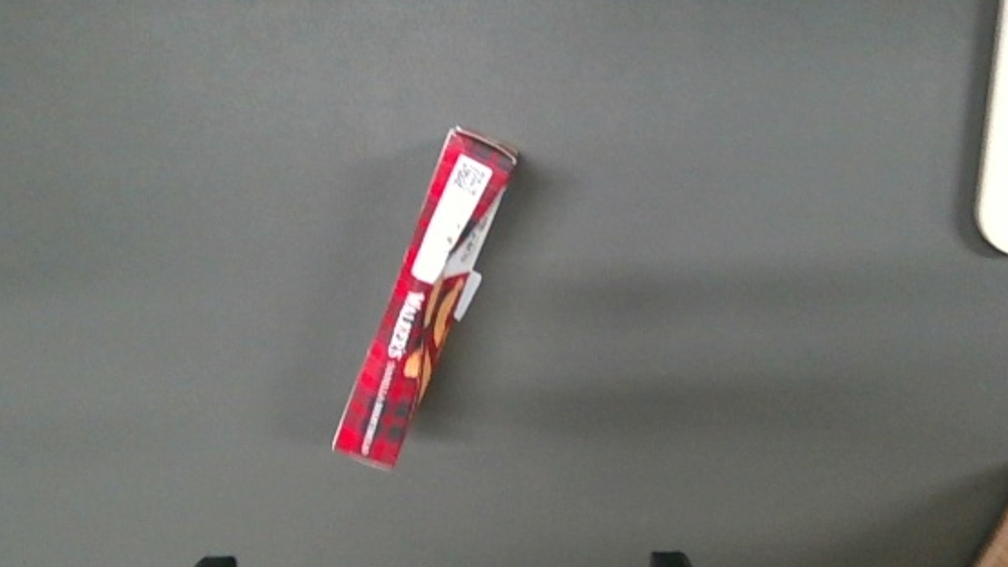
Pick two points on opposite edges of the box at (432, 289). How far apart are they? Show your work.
Actual size: about 20.3 cm
Opposite edges: (368, 463), (488, 141)
Apparent size = sqrt((488 - 368)^2 + (463 - 141)^2) = 344 px
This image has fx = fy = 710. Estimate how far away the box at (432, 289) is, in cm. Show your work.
Depth = focal length * actual size / apparent size = 710 * 20.3 / 344 = 41.9 cm
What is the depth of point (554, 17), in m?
0.461
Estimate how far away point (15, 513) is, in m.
0.582
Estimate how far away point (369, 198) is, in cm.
50.0
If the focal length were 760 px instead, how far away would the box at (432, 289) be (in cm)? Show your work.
Depth = focal length * actual size / apparent size = 760 * 20.3 / 344 = 44.8 cm
